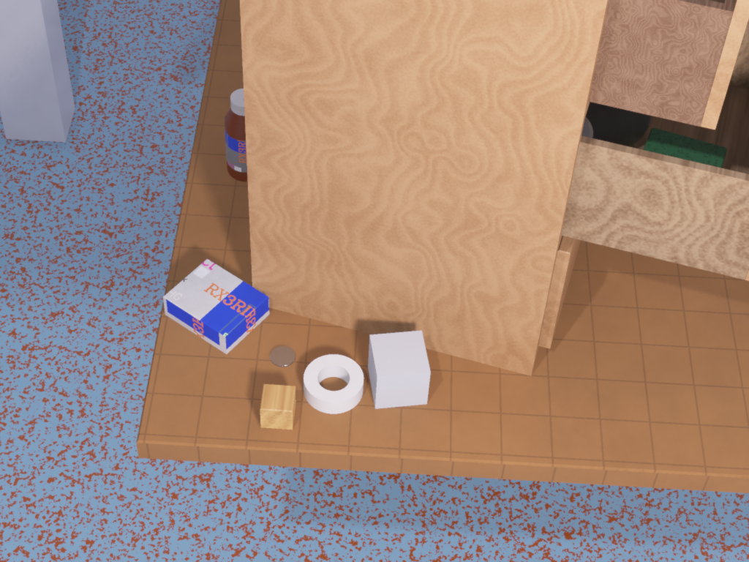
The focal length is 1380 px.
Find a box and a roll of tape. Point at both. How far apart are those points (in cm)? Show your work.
Box: at (216, 306), depth ≈ 139.7 cm
Roll of tape: at (333, 397), depth ≈ 134.0 cm
Gap in the image plane ≈ 14.9 cm
Depth gap = 139.7 - 134.0 = 5.7 cm
Distance = sqrt(gap in the image plane^2 + depth gap^2) = sqrt(14.9^2 + 5.7^2) = 16.0 cm
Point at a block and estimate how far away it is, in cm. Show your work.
Position in the image: (278, 406)
Opposite edges: (276, 428), (279, 385)
Size in the image = sqrt((279 - 276)^2 + (428 - 385)^2) = 43 px
True size ≈ 4.2 cm
Distance from the camera = focal length * true size / size in the image = 1380 * 4.2 / 43 = 134.8 cm
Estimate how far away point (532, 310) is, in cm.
131.9
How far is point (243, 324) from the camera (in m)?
1.39
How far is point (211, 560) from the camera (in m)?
2.19
